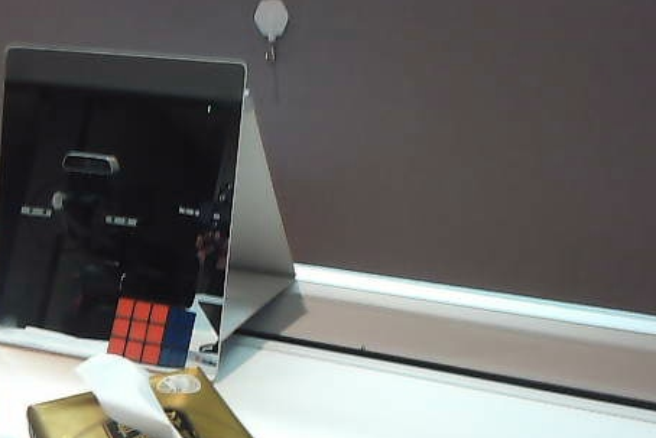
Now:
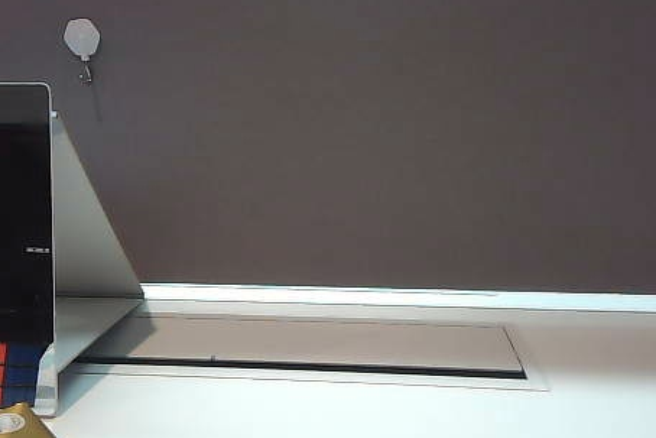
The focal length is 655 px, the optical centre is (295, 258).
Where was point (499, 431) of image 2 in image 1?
out of view
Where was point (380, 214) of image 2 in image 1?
[553, 222]
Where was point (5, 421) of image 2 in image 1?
[183, 381]
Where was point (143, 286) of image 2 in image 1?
[295, 267]
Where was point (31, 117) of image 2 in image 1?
[223, 93]
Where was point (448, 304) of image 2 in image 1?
[616, 326]
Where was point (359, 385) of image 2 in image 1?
[516, 398]
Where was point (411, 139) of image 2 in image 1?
[600, 145]
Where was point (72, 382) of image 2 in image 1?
[231, 352]
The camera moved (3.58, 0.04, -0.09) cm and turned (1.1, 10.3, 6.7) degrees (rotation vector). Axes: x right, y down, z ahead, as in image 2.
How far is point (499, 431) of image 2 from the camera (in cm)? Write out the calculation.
In image 1: out of view, so can't triangulate
Depth ≈ 44.6 cm
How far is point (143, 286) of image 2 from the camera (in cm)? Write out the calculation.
In image 1: (295, 267)
Lens distortion: small
Corrected for the turn = (295, 267) rotated by (-1.1, -10.3, -6.7) degrees = (178, 287)
Shift in x = 178 − 143 = 35 px
Pixels from centre = 178 − 295 = -117 px
Depth = (focal length × move right − pixels from centre × move ahead) / shift = (655 × 3.58 − (-117) × (-0.09)) / 35 = (2344.9 − 10.53) / 35 = 2334.37 / 35 = 66.7 cm
